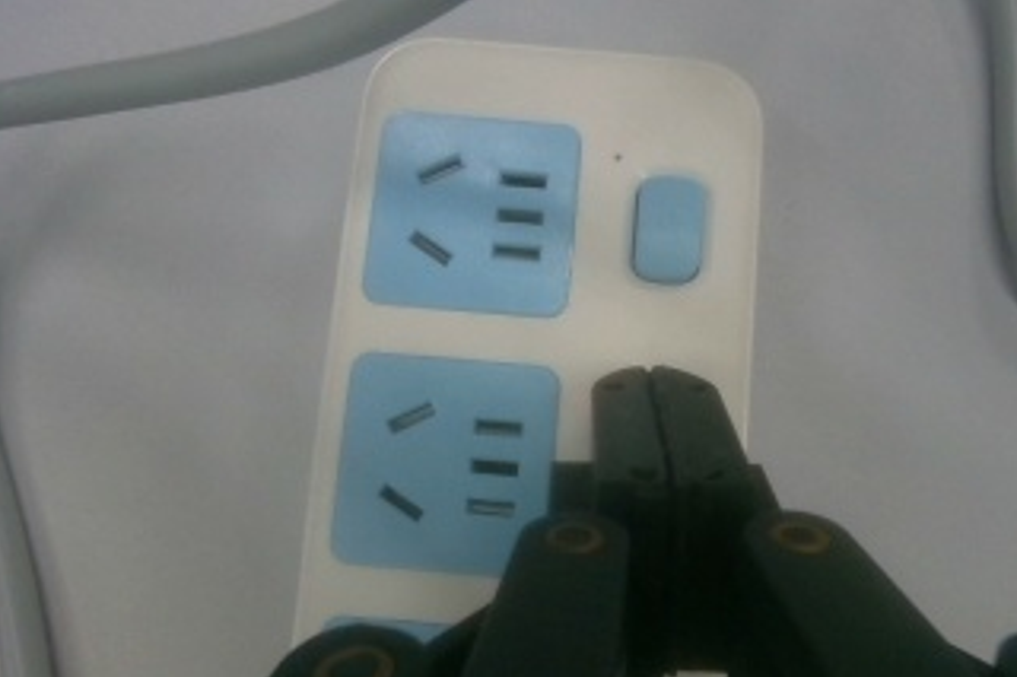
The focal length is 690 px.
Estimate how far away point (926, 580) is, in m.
0.139
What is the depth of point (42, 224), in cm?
14.3
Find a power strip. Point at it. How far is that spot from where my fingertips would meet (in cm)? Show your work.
Where the fingertips would meet: pixel (641, 418), depth ≈ 11.2 cm
Power strip: pixel (548, 252), depth ≈ 11.5 cm
Ahead = object depth − fingertip depth = 11.5 − 11.2 = 0.3 cm
Right of the fingertips ≈ -1.5 cm
Down from the fingertips ≈ -2.7 cm
Straight-line distance = √(ahead² + right² + down²) = √(0.3² + (-1.5)² + (-2.7)²) = 3.1 cm
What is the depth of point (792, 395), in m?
0.143
